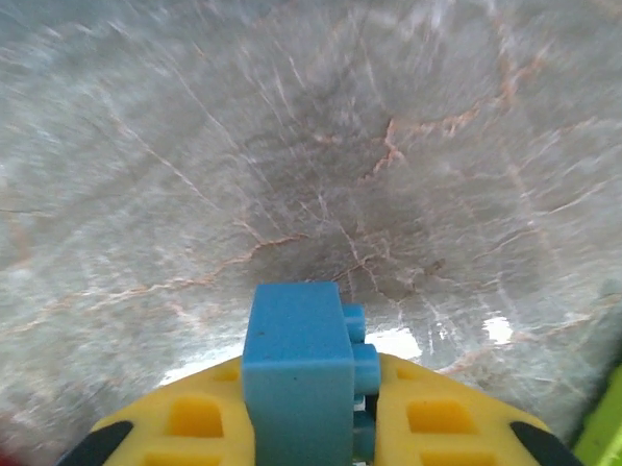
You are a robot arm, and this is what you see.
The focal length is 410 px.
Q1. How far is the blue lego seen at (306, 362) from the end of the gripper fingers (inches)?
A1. 1.1 inches

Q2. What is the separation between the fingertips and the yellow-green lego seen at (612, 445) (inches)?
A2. 3.2 inches

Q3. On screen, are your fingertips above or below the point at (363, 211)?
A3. below

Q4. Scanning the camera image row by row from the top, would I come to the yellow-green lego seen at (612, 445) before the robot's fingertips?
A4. no

